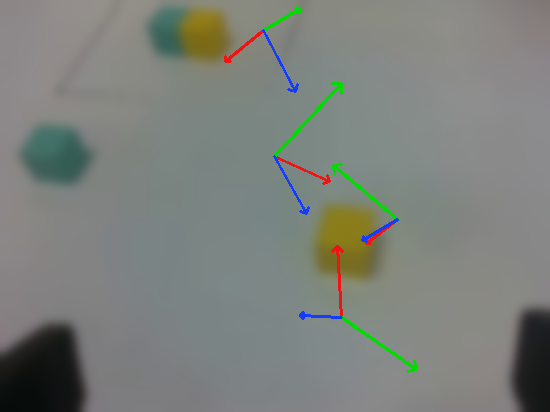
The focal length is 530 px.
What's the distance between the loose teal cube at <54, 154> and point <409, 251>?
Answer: 12.5 inches.
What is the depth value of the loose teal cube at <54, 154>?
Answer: 18.6 inches.
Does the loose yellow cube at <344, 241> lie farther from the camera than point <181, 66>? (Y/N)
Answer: N.
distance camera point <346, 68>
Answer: 22.4 inches.
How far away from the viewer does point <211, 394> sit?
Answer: 14.2 inches.
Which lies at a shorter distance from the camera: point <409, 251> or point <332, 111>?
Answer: Point <409, 251>.
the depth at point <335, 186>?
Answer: 18.4 inches.
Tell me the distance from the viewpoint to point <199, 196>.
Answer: 18.7 inches.
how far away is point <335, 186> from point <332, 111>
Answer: 3.9 inches.
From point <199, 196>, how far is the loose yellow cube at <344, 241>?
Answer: 6.0 inches.
